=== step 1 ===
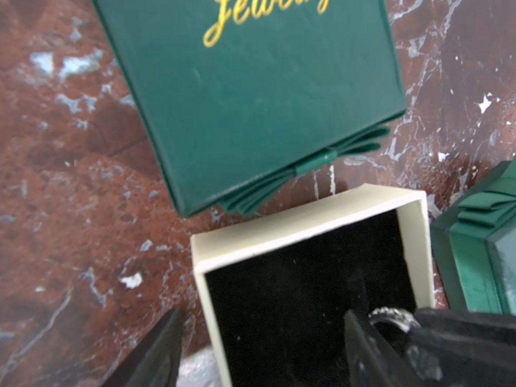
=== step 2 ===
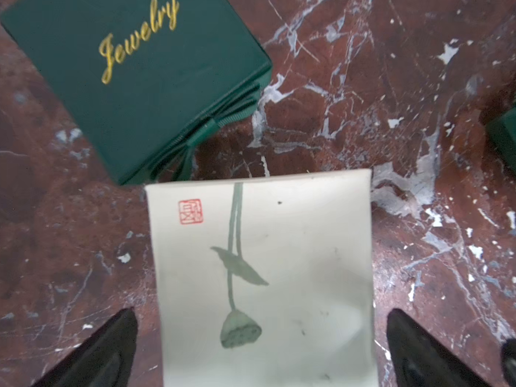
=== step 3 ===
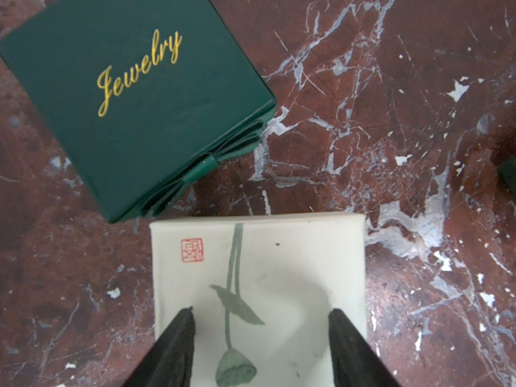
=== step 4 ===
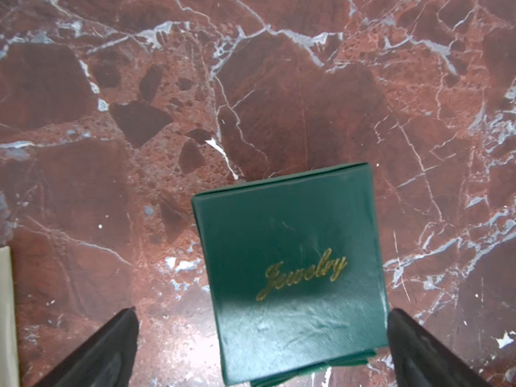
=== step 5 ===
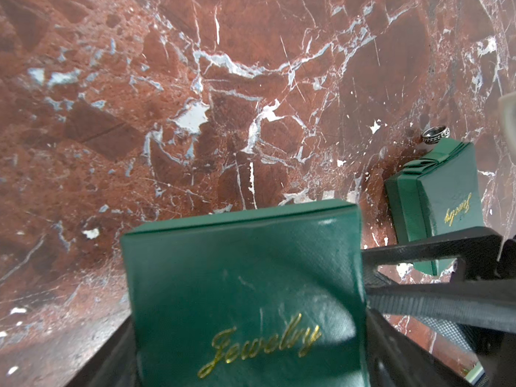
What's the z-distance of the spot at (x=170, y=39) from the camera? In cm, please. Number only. 13.7
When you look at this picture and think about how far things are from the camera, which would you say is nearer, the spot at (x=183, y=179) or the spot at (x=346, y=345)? spot at (x=346, y=345)
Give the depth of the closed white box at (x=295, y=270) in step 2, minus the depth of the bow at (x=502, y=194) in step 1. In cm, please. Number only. -2.8
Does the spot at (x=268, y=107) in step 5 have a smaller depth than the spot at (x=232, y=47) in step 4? nope
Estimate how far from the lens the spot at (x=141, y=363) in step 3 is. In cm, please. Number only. 7.1
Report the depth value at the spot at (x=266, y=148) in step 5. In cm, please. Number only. 16.9
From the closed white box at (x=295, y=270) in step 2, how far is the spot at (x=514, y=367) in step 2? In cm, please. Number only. 6.8
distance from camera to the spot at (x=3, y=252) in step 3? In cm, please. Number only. 13.7
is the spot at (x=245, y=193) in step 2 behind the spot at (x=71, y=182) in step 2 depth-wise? nope
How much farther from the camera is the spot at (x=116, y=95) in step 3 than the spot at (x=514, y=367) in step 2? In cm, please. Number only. 3.0
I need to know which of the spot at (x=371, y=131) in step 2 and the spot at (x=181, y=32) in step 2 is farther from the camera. spot at (x=371, y=131) in step 2
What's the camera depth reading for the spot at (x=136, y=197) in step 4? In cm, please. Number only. 14.1
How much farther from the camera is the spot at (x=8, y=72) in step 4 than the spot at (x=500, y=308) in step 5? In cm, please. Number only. 4.4
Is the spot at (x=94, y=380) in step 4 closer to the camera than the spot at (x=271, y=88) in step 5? yep
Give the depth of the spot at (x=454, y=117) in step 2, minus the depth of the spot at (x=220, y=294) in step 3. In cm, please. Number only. 4.3
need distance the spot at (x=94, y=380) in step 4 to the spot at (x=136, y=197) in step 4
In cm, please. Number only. 8.5
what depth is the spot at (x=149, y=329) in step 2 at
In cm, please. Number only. 14.7
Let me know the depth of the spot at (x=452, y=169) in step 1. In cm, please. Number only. 15.0
